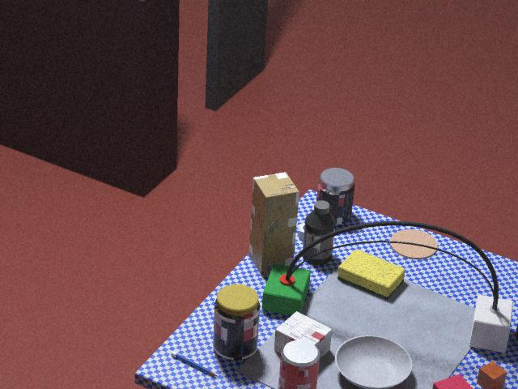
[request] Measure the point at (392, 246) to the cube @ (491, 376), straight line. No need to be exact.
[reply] roughly 0.4 metres
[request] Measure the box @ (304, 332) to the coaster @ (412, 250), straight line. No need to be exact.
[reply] roughly 0.4 metres
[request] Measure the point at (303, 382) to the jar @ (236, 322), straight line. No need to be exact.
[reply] roughly 0.2 metres
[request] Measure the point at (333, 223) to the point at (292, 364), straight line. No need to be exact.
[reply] roughly 0.5 metres
